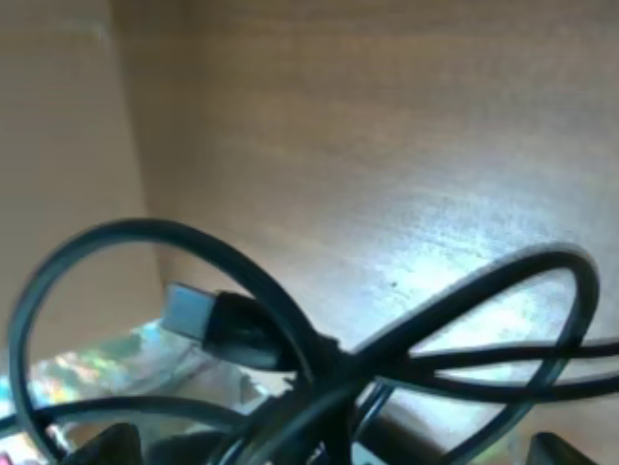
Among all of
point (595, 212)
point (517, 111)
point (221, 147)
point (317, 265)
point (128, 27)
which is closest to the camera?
point (595, 212)

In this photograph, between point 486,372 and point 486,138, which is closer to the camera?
point 486,138

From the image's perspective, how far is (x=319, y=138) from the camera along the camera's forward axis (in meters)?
0.48

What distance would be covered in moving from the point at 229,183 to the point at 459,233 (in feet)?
1.02

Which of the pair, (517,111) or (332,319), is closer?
(517,111)

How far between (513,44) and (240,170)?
1.113ft

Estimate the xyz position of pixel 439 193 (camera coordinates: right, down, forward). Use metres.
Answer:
(0.083, -0.025, 0.391)

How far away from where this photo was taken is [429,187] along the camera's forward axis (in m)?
0.40

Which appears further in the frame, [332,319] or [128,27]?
[128,27]

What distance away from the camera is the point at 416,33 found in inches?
14.66

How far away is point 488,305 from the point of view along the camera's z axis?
0.38 meters

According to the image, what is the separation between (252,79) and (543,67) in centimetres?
29.6

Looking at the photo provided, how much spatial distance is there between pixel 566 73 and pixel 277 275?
1.193 ft

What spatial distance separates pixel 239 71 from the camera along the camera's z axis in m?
0.56

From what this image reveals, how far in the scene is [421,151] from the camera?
0.39 m

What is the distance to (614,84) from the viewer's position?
278mm

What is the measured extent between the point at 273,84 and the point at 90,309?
47.1cm

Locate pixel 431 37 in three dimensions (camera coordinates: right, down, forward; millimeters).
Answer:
(73, -116, 363)

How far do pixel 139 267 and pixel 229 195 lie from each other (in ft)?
0.94

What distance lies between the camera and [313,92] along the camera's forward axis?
1.554 ft

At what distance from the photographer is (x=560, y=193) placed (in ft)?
1.04

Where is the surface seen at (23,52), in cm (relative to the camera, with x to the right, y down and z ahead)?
(-32.6, -20.7, 72.1)

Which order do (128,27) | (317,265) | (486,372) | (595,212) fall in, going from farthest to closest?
(128,27), (317,265), (486,372), (595,212)
